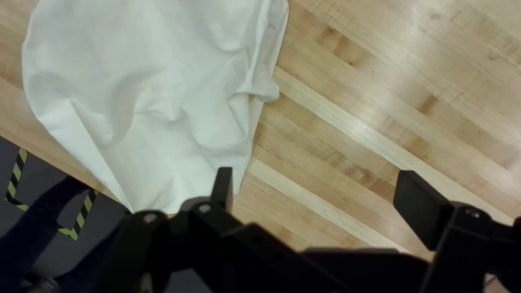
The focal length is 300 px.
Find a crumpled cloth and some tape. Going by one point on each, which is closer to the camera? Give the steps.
Crumpled cloth: at (154, 97), depth ≈ 40.3 cm
Tape: at (84, 213), depth ≈ 167.0 cm
Comparison: 40.3 < 167.0
Closer to the camera: crumpled cloth
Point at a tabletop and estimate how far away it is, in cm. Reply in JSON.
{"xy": [366, 81], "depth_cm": 40.0}
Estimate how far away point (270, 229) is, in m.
0.51
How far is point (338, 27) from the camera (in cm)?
37.9
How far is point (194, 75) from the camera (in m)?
0.38
